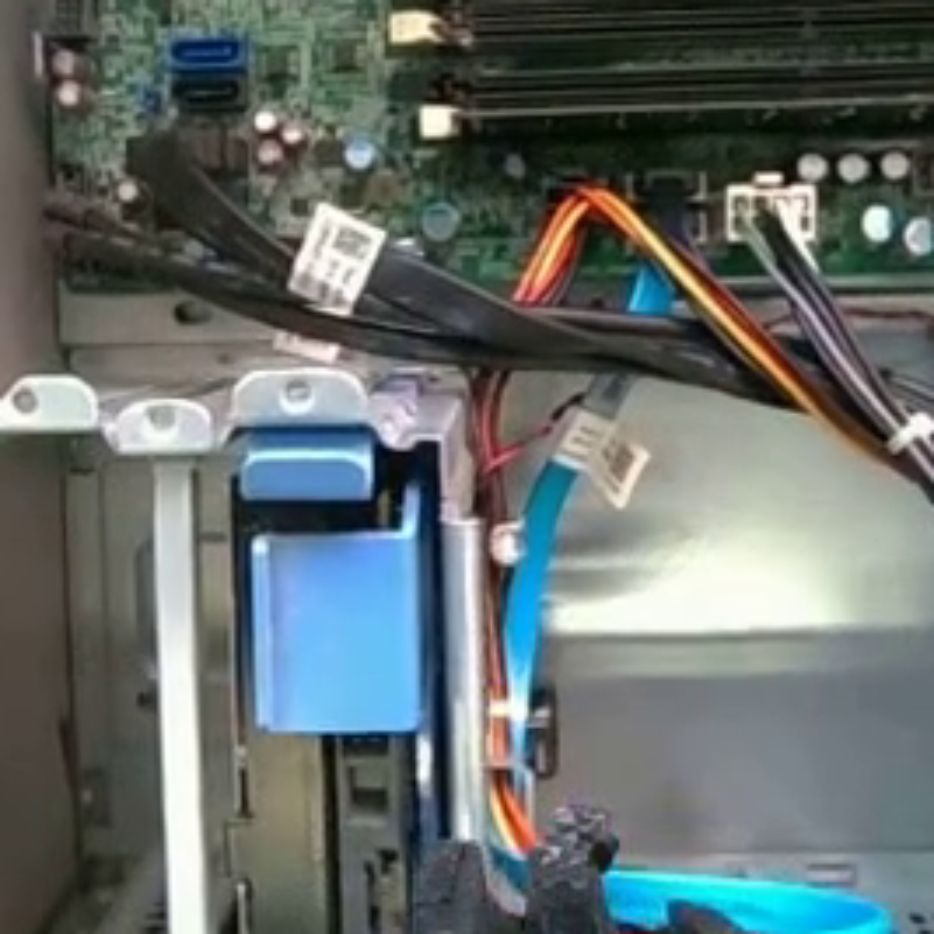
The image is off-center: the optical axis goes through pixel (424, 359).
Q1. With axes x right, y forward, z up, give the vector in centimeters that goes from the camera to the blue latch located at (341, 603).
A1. (-1.1, 18.0, -3.2)

